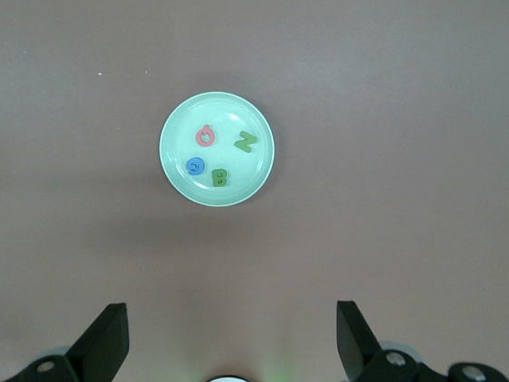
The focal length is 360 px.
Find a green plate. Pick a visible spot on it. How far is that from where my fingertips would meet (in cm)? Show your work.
Where the fingertips would meet: pixel (232, 308), depth ≈ 16.4 cm
Green plate: pixel (215, 138), depth ≈ 63.0 cm
Forward = object depth - fingertip depth = 63.0 - 16.4 = 46.6 cm
Right of the fingertips ≈ -6.1 cm
Down from the fingertips ≈ -13.1 cm
Straight-line distance = sqrt(forward^2 + right^2 + down^2) = sqrt(46.6^2 + (-6.1)^2 + (-13.1)^2) = 48.8 cm
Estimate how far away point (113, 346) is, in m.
0.13
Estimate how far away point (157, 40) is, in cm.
60.7
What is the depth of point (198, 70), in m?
0.61
